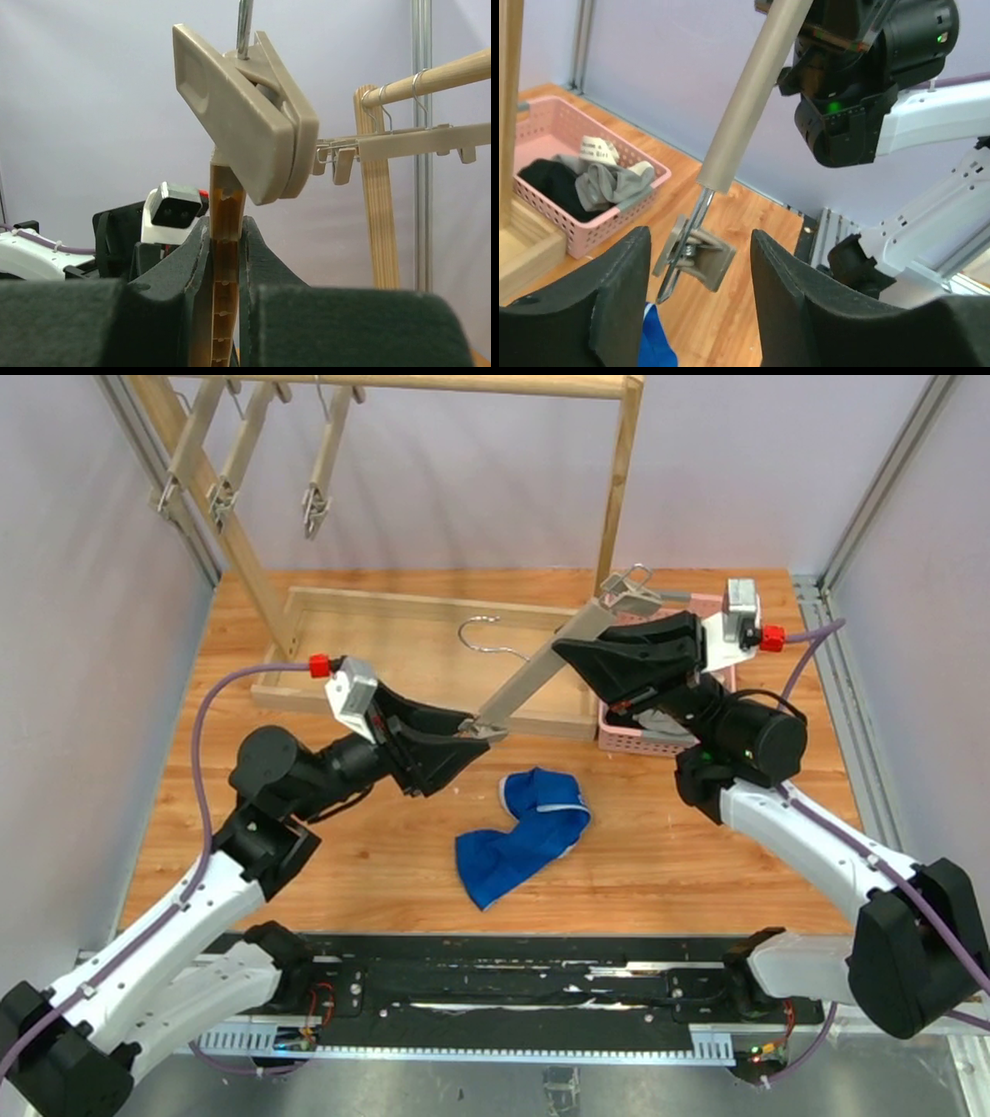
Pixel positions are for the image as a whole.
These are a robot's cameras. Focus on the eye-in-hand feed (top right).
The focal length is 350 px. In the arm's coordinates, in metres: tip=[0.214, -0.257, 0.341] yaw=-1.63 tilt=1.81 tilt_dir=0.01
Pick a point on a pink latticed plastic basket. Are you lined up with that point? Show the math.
Pink latticed plastic basket: pixel (620, 224)
Going straight down, the gripper lands at: (700, 234)
Error right in the picture ≈ -0.055 m
Error up in the picture ≈ 0.311 m
Picture right, in the arm's axes = (cos(yaw), sin(yaw)) = (cos(-1.63), sin(-1.63)) = (-0.059, -0.998)
Picture up, in the arm's axes = (-sin(yaw), cos(yaw)) = (0.998, -0.059)
Move = error right * picture right + error up * picture up = -0.055 * (-0.059, -0.998) + 0.311 * (0.998, -0.059) = (0.314, 0.037) m
New position = tip + move = (0.214, -0.257) + (0.314, 0.037) = (0.528, -0.220) m
Distance to move = sqrt(0.314^2 + 0.037^2) = 0.316 m
Lined up (within 0.02 m)? 0.316 >= 0.02, so no
